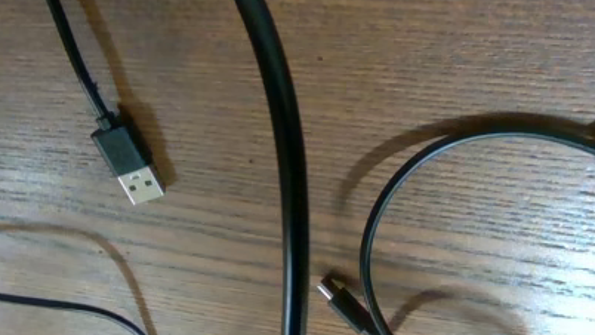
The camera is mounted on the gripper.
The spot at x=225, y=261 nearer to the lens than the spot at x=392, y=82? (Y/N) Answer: N
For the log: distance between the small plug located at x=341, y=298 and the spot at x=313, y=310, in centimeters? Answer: roughly 1.7 cm
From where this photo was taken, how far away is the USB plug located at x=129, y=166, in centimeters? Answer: It's about 16.3 cm away.
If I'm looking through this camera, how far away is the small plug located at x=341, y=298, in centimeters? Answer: Roughly 17.3 cm.
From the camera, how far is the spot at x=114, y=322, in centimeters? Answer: Around 21.6 cm.
